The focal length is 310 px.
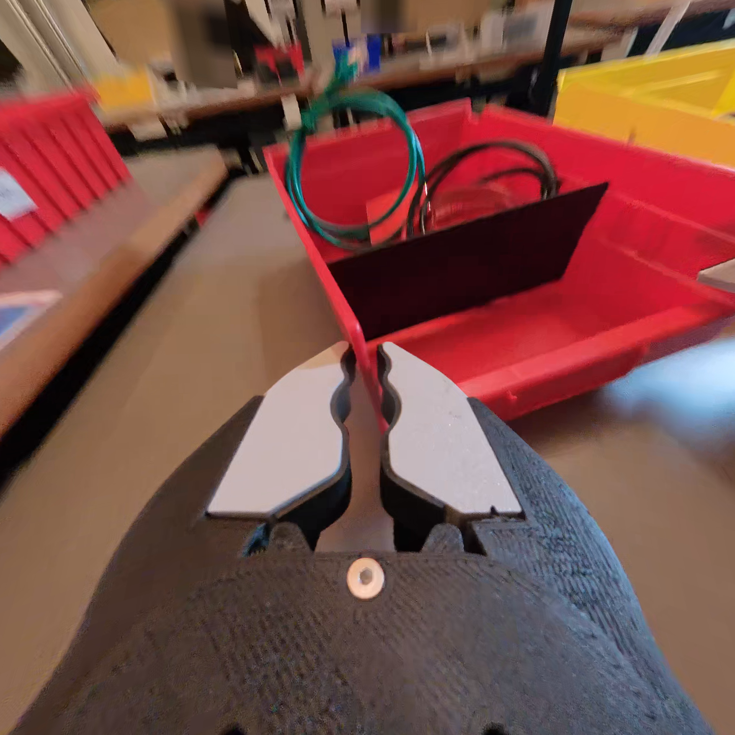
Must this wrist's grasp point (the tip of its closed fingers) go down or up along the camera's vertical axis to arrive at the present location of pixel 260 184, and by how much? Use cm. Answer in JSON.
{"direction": "up", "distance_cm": 31.1}

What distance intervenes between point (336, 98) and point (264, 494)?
0.300 metres

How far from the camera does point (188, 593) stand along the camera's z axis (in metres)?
0.048

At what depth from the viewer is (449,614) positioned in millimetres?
46

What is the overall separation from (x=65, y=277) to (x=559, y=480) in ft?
1.260

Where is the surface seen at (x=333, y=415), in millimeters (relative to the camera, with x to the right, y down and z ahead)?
(-10, 14, 89)

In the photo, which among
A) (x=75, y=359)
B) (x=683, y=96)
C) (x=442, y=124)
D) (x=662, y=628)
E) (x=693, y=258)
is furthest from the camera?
(x=683, y=96)

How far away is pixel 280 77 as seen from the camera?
1.349m

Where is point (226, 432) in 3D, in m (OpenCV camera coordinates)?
(-0.037, 0.017, 0.082)

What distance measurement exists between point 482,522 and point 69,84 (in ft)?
18.741

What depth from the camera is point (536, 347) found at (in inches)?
8.54

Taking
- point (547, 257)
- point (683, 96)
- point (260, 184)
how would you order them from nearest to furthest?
point (547, 257) → point (683, 96) → point (260, 184)

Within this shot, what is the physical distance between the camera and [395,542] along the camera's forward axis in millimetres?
155

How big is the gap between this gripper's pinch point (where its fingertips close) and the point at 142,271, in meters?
0.353

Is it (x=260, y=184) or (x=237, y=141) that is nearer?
(x=260, y=184)

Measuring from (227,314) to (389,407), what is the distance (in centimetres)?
25.4

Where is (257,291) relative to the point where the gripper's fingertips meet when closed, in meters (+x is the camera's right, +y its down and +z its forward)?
(-0.114, -0.069, 0.176)

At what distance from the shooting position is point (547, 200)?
0.190m

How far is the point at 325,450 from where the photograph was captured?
7.7cm

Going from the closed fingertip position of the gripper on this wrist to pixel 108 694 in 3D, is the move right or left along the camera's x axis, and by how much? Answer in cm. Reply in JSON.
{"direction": "left", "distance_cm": 3.2}

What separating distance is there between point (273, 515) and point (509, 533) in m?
0.047

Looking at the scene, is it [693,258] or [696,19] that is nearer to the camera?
[693,258]

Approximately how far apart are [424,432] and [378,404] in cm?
6.3

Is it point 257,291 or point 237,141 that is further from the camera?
point 237,141

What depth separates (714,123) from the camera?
0.231 meters

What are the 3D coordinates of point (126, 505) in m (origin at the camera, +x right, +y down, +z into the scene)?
(-0.145, 0.083, 0.185)

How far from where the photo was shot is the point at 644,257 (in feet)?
0.633
